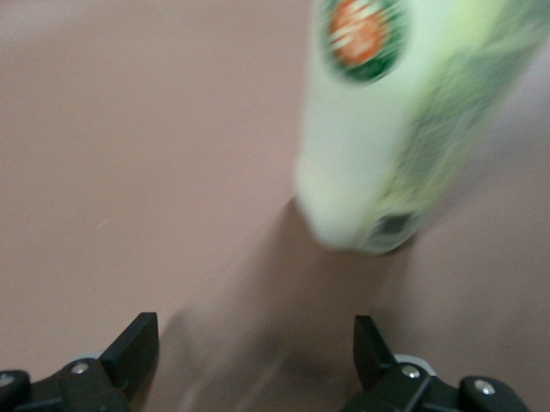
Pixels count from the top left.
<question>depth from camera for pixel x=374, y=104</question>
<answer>It's 10.8 centimeters away.</answer>
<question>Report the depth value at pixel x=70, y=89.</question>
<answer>Its depth is about 26.5 centimeters.</answer>
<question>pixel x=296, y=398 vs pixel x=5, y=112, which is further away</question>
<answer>It would be pixel x=5, y=112.</answer>
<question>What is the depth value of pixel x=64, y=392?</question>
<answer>The camera is 9.3 centimeters from pixel x=64, y=392.</answer>
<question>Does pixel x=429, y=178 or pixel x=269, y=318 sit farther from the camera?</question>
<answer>My answer is pixel x=269, y=318.</answer>
